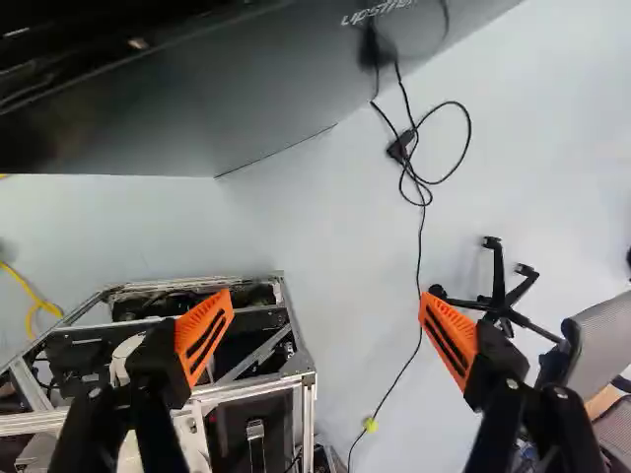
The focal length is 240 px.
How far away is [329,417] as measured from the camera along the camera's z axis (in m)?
1.20

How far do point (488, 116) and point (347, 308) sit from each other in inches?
41.04

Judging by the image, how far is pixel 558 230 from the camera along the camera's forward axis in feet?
4.32

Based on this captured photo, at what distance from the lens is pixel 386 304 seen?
3.689ft

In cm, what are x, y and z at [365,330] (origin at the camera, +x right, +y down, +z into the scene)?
(19.2, 40.4, 112.8)

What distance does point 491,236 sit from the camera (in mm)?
1197

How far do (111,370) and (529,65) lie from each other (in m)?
1.75

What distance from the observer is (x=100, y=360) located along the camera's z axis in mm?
466

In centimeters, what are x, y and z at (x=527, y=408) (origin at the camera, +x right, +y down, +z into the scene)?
(8.8, 7.1, 10.0)

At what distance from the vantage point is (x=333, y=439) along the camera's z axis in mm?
1254

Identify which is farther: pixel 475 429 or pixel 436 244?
pixel 475 429

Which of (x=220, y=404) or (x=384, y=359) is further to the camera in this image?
(x=384, y=359)

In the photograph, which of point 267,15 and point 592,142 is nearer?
point 267,15

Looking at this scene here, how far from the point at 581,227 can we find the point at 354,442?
1.82 metres

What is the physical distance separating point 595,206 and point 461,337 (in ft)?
6.49

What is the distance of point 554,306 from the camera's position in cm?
149.2

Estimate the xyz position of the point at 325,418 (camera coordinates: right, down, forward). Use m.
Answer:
(0.003, 0.879, 1.197)

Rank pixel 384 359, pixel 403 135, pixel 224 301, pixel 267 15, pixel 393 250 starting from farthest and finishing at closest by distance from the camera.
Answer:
pixel 384 359 > pixel 393 250 > pixel 403 135 > pixel 224 301 > pixel 267 15

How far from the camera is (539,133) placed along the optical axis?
110.7 cm

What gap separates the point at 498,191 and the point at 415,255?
519mm

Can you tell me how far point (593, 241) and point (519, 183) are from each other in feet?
2.68

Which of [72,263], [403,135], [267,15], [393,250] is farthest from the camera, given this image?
[393,250]

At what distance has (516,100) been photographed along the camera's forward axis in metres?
1.02
